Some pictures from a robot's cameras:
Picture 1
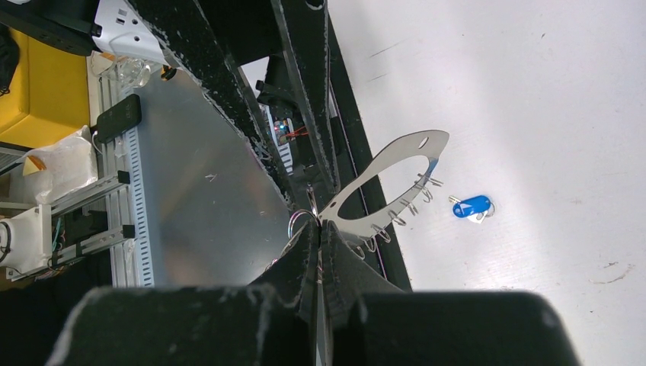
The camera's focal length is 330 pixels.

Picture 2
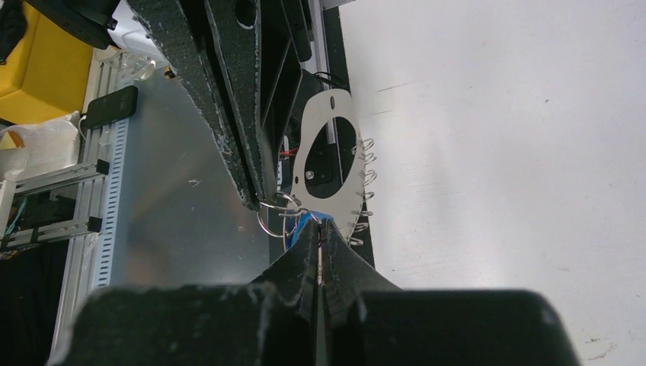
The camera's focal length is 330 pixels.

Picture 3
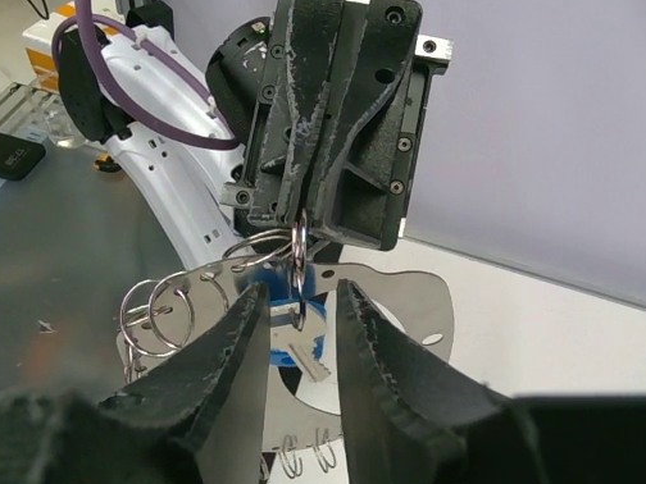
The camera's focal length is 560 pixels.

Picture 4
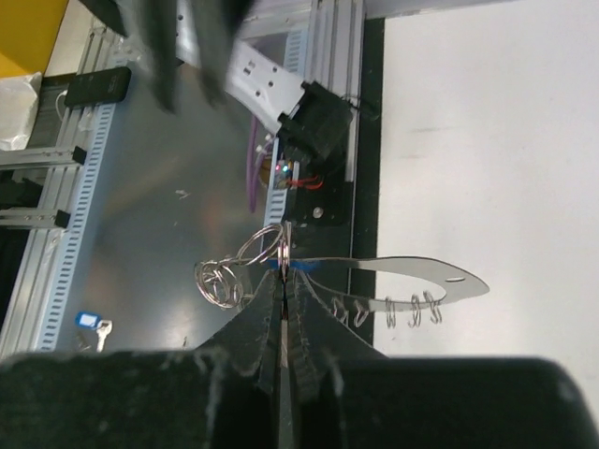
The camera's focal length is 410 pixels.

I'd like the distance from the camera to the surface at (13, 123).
2005 millimeters.

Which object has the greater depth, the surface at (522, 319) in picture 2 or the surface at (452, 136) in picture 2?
The surface at (452, 136) in picture 2.

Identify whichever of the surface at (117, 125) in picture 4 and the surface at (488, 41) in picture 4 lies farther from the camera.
The surface at (117, 125) in picture 4.

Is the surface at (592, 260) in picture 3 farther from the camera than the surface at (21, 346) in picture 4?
Yes.

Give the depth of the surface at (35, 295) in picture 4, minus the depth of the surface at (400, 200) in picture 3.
442 millimeters.

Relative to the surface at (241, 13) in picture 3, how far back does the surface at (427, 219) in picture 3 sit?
175 millimeters.

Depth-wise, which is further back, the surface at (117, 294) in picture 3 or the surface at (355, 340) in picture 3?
The surface at (117, 294) in picture 3.

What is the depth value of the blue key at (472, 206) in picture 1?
444 millimeters.

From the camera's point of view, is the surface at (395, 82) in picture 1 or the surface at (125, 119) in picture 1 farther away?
The surface at (125, 119) in picture 1.

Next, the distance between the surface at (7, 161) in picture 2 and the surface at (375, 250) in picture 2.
2724 millimeters.

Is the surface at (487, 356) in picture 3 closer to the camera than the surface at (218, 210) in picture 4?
No.

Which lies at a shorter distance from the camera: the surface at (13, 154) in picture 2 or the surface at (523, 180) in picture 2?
The surface at (523, 180) in picture 2.

